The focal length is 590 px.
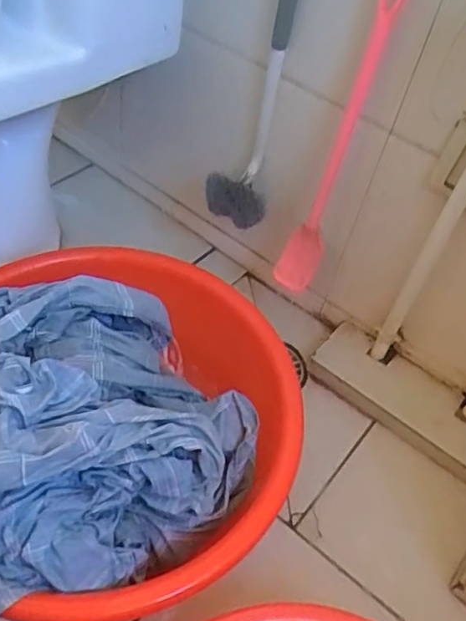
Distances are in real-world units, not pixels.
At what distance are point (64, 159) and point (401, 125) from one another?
2.068ft

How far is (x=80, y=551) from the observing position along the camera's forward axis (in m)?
0.513

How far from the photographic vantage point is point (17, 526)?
0.497m

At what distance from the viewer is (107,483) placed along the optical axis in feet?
1.750

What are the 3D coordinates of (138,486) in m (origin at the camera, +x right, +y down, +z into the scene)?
(-0.087, 0.161, 0.544)

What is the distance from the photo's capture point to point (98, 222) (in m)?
1.080

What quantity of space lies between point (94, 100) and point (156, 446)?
633 millimetres

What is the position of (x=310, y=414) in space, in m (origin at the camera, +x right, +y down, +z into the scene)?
(0.111, 0.147, 0.841)

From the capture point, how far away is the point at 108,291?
60.2 cm

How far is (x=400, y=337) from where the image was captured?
844 millimetres

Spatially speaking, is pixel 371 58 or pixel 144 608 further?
pixel 371 58

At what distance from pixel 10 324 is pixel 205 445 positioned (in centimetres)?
22.3

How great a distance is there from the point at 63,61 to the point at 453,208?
45.6 centimetres

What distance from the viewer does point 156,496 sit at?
1.828 feet

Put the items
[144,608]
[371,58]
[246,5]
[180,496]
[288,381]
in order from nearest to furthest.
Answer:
[144,608] → [180,496] → [371,58] → [288,381] → [246,5]

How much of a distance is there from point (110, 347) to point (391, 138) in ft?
1.321

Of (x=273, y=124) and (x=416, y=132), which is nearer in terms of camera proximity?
(x=416, y=132)

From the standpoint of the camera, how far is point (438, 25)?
586 millimetres

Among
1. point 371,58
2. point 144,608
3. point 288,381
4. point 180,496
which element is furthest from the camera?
point 288,381

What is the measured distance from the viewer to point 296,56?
715 millimetres

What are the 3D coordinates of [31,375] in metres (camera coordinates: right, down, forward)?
(-0.176, 0.057, 0.514)

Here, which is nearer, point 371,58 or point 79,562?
point 79,562

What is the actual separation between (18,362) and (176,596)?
0.797 feet
